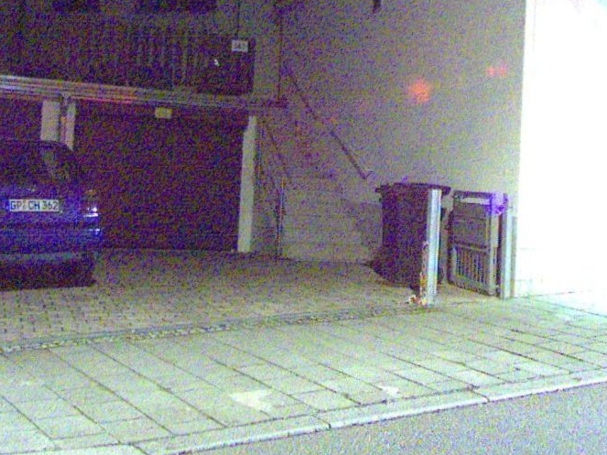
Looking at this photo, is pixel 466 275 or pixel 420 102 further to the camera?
pixel 420 102

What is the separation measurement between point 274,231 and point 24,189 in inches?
191

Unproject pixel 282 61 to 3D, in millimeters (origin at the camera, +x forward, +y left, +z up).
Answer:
(16198, 387, 2892)

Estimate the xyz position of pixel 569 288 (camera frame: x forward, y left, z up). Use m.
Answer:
(9.48, -2.67, -0.57)

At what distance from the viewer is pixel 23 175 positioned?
9334 mm

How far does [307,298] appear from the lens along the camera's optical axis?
27.1 feet

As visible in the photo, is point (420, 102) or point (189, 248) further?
point (189, 248)

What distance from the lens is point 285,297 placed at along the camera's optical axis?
8.21 m

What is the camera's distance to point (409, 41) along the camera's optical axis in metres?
11.3

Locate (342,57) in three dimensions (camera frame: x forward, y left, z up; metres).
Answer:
(13.45, -0.57, 2.45)

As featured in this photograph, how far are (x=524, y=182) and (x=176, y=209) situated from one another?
230 inches

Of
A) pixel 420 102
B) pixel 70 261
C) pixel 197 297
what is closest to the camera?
pixel 197 297

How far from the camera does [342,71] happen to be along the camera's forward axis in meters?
13.4

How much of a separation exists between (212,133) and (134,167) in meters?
1.32

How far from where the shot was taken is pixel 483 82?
9613mm

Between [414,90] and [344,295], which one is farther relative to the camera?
[414,90]

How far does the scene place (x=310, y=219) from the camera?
12900 millimetres

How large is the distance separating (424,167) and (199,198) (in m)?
3.98

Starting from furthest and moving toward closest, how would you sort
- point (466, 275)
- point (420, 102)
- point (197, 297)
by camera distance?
point (420, 102)
point (466, 275)
point (197, 297)

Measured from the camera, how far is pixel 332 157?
45.1 feet

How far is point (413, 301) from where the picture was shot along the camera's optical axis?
832 cm

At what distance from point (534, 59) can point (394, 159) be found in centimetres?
289

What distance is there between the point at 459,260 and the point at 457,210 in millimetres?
580
